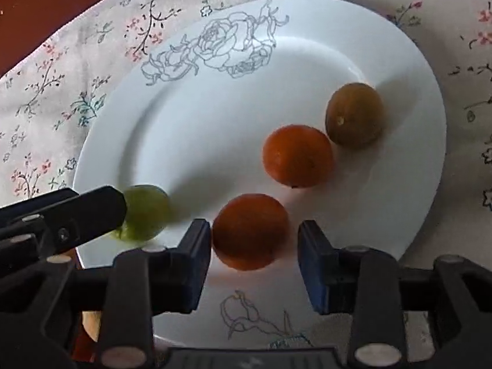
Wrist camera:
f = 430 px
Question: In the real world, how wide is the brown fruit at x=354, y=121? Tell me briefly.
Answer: Around 2.6 centimetres across.

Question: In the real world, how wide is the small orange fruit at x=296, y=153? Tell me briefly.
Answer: Around 3.1 centimetres across.

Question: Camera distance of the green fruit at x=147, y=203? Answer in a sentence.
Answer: It's 19.9 centimetres away.

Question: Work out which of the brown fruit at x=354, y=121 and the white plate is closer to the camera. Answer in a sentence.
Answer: Pretty sure it's the brown fruit.

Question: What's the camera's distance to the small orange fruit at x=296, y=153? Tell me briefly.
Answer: 18.2 centimetres.

